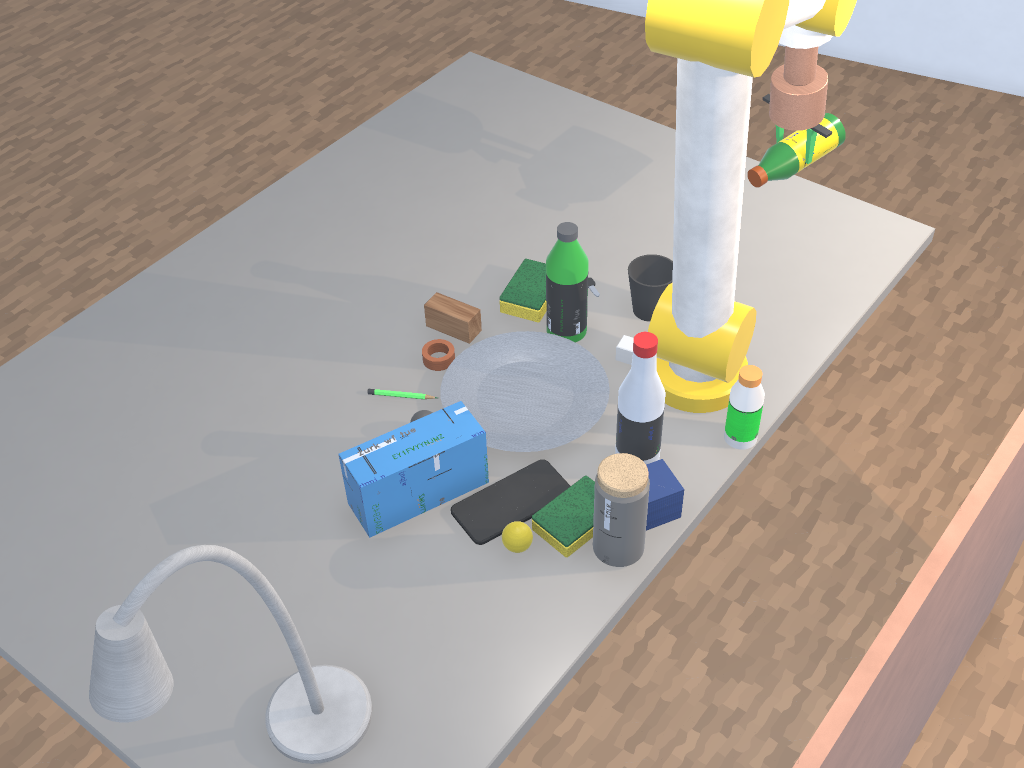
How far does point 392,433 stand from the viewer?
154.6 centimetres

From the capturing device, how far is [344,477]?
60.94 inches

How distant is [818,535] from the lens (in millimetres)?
2573

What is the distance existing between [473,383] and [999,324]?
1.82 metres

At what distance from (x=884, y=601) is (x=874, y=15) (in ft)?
7.00

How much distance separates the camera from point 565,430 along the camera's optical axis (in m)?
1.66

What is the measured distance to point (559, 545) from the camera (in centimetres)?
151.9

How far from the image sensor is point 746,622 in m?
2.42

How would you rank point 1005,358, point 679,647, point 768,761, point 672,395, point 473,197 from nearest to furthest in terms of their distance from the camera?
point 672,395 < point 473,197 < point 768,761 < point 679,647 < point 1005,358

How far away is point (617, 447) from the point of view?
62.81 inches

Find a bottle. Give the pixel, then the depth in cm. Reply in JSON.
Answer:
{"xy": [795, 153], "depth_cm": 178.2}

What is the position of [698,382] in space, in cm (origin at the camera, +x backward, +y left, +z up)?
(-169.0, -26.3, 0.2)

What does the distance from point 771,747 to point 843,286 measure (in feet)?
2.96

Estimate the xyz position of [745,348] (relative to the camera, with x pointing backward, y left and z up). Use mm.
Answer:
(-1689, -329, 50)

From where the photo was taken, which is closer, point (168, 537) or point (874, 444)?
point (168, 537)

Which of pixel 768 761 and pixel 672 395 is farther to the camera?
pixel 768 761

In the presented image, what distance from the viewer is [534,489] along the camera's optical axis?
1.59 meters

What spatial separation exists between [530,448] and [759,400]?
313 mm

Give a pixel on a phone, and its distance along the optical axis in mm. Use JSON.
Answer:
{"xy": [508, 501], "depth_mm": 1582}
